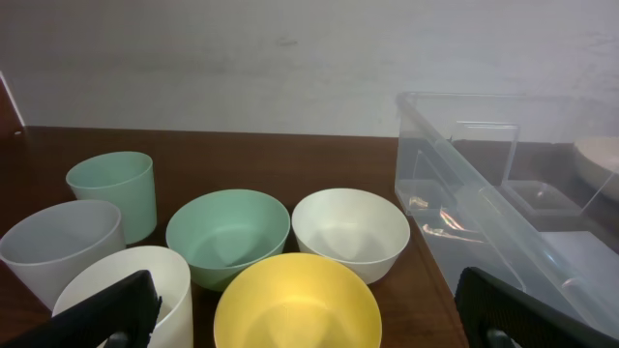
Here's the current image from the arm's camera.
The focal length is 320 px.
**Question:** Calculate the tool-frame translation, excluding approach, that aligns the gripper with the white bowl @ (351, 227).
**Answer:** 5.0 cm right, then 15.1 cm down

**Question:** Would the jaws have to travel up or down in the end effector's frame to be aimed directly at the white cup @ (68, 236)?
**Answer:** down

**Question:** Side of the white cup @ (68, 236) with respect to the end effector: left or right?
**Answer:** left

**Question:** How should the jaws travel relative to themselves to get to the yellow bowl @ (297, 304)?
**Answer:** 1.1 cm left, then 15.7 cm down, then 13.2 cm forward

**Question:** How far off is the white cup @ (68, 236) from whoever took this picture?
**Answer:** 27.5 cm

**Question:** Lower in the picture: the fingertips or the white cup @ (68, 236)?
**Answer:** the fingertips

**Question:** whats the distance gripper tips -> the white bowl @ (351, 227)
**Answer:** 29.0 cm

